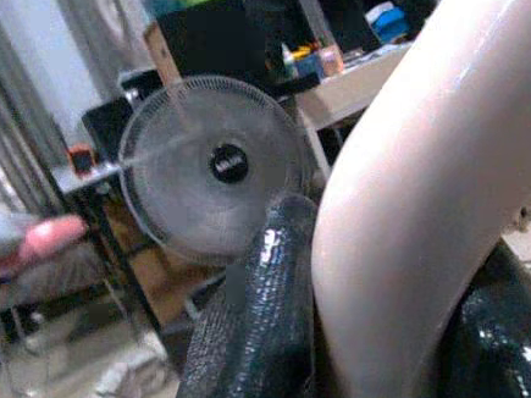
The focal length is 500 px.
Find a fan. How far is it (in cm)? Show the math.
Position in the image: (210, 149)
Opposite edges: (143, 229), (269, 98)
Size in pixels = sqrt((269 - 143)^2 + (229 - 98)^2) = 182 px
Real size ≈ 40.2 cm
Depth = focal length * real size / size in pixels = 500 * 40.2 / 182 = 110.4 cm
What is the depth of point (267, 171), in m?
1.114
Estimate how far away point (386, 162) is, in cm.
5.9
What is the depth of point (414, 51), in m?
0.063
